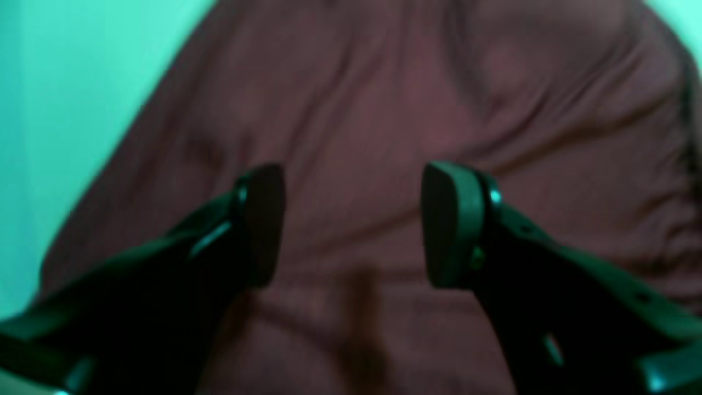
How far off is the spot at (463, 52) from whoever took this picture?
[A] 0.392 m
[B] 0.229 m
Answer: [B]
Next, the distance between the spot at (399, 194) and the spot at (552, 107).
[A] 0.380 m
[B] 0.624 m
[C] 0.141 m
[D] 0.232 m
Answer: [C]
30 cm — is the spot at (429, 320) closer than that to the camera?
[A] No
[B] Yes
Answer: [B]
